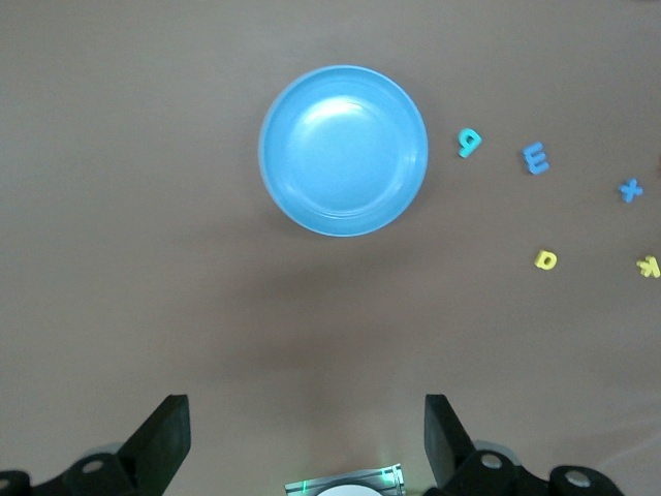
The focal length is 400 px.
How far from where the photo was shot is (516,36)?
0.461m

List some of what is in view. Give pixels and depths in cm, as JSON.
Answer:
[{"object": "blue plate", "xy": [344, 151], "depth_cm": 48.5}]

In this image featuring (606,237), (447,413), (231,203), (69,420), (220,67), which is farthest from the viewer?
(69,420)

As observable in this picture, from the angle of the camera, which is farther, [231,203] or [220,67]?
[231,203]

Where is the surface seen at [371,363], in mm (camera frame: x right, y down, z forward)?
(55, 162, 585)

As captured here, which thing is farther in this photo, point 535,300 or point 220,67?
point 535,300

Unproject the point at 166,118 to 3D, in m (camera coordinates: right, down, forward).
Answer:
(-0.197, -0.159, 0.471)

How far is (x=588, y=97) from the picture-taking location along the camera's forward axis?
48.6 cm

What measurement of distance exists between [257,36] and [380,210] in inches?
9.66

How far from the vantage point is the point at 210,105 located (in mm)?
469

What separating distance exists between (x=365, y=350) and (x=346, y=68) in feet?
1.222

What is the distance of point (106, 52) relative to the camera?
44.6 cm

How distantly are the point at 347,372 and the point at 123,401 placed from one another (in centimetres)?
33.3

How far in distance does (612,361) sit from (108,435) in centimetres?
77.6

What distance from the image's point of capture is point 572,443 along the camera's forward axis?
650 mm

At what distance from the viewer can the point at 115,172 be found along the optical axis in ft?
1.596

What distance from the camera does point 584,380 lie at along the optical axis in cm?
61.3

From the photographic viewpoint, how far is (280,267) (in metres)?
0.533
